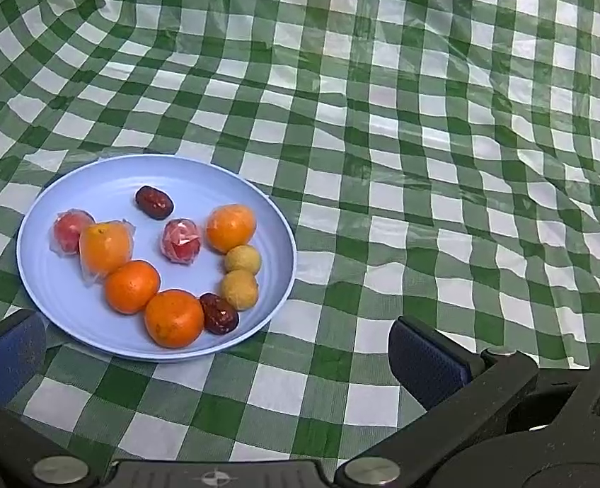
Question: In this picture, how far from the camera is the plate at pixel [187, 185] (metres)?
Answer: 0.436

Question: Does the spot at [580, 452] or the spot at [347, 373] sit farther from the camera?
Answer: spot at [347, 373]

Question: Compare the spot at [97, 459] with the spot at [380, 54]: which one is closer to the camera?
Answer: spot at [97, 459]

Question: If I'm looking through this camera, how far away is the spot at [587, 331] (metres)?
Answer: 0.417

Question: What is the distance between the camera and the spot at [424, 290] (metres)?
Answer: 0.415

